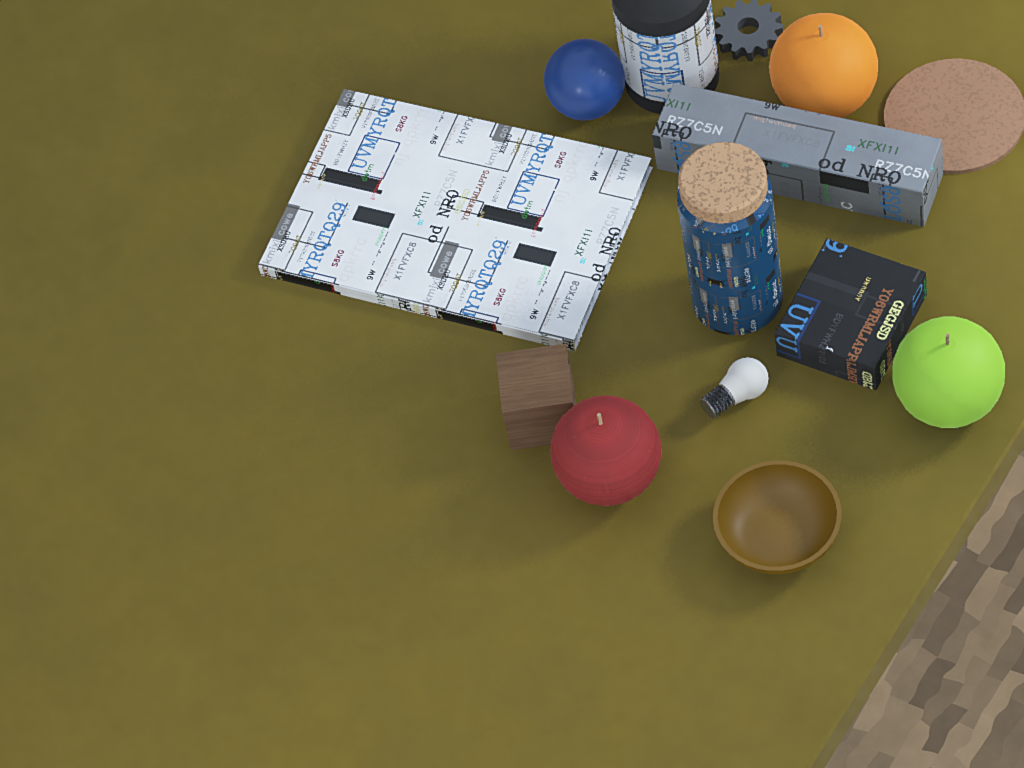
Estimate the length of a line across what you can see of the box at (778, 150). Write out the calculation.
Actual span: about 19.5 cm
Edge pixels: (657, 124), (938, 184)
Span in the image = sqrt((938 - 657)^2 + (184 - 124)^2) = 287 px
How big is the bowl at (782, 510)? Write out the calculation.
Actual span: about 7.8 cm
Edge pixels: (734, 559), (819, 474)
Span in the image = sqrt((819 - 734)^2 + (559 - 474)^2) = 120 px
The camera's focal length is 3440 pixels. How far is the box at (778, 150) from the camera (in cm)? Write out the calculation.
Depth = focal length * actual span / span in the image = 3440 * 19.5 / 287 = 233.7 cm
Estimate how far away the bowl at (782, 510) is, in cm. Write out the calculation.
Depth = focal length * actual span / span in the image = 3440 * 7.8 / 120 = 223.6 cm
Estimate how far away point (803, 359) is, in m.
2.27
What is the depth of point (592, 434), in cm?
218.8
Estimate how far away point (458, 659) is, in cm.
218.6
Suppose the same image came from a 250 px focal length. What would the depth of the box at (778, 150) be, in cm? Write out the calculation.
Depth = focal length * actual span / span in the image = 250 * 19.5 / 287 = 17.0 cm
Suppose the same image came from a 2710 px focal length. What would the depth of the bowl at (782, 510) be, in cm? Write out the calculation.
Depth = focal length * actual span / span in the image = 2710 * 7.8 / 120 = 176.2 cm
